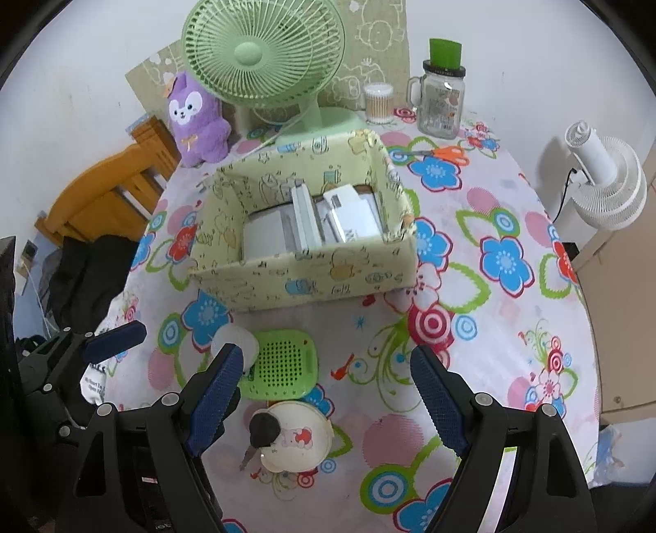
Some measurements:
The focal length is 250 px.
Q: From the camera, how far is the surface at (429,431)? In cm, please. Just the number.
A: 19.2
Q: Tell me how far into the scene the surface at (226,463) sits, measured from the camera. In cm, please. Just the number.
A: 20.5
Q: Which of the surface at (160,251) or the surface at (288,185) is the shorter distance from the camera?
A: surface at (288,185)
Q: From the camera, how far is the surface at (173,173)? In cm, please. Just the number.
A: 51.9
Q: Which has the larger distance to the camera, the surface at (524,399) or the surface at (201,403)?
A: surface at (524,399)
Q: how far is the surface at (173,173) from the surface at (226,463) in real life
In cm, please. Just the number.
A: 63.4
